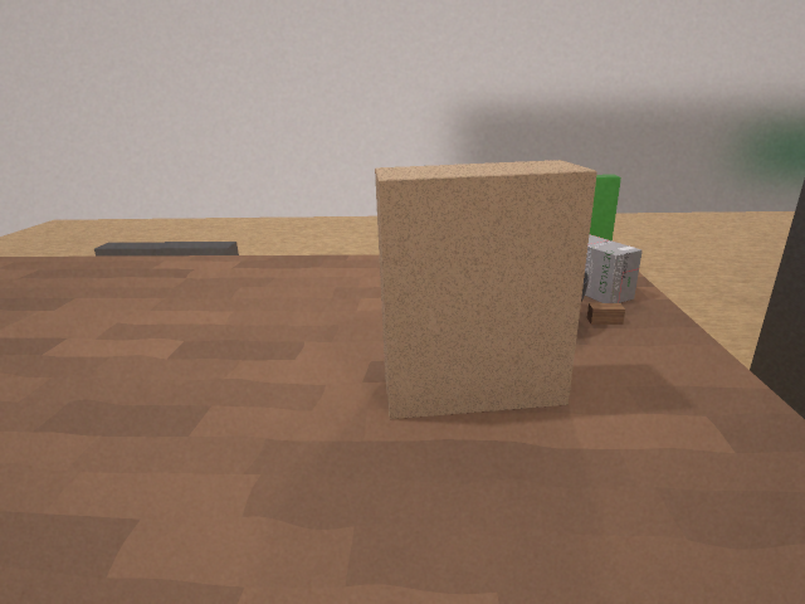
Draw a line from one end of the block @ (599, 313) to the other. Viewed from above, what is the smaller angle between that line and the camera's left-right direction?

5°

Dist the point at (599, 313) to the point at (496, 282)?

27.8cm

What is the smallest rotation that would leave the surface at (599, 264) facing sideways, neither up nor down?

0°

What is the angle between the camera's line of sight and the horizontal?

23°

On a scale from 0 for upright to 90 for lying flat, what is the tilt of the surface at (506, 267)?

0°

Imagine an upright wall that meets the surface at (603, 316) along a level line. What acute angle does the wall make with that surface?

1°

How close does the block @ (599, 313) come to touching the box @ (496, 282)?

14.0cm

